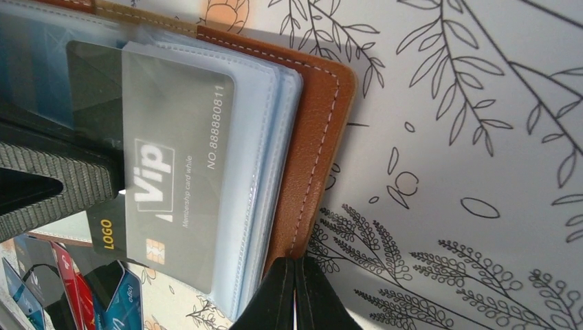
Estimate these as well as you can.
are the fingers sitting to the left of the black VIP card seen at 35,256? Reply YES or NO.
=> NO
Looking at the image, are the gripper's fingertips to the left or to the right of the red credit card seen at 61,254?
=> right
Would advancing the gripper 300 mm along its pointing direction carry the fingertips beyond the point level with the black VIP card seen at 35,256? Reply YES or NO.
=> YES
